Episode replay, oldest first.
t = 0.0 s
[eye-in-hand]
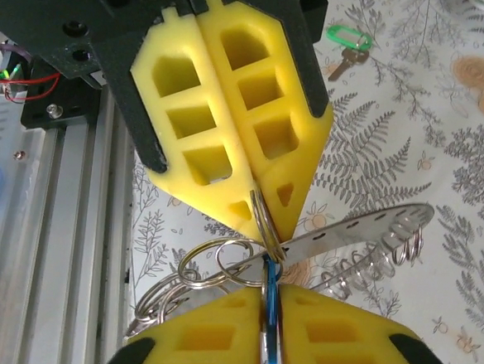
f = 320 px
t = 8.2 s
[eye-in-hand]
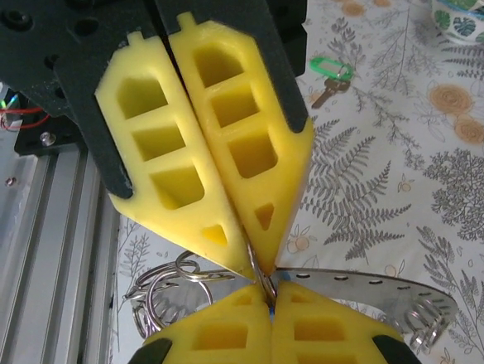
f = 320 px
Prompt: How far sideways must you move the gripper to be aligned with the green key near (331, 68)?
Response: right by 2.8 inches

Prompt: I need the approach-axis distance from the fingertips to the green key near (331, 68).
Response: 11.7 inches

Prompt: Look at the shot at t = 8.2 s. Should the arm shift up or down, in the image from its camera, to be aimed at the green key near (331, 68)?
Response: up

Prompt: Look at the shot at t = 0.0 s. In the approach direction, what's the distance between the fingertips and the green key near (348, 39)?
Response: 11.3 inches

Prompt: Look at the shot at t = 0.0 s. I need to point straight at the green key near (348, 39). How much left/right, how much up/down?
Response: right by 3.3 inches; up by 2.4 inches

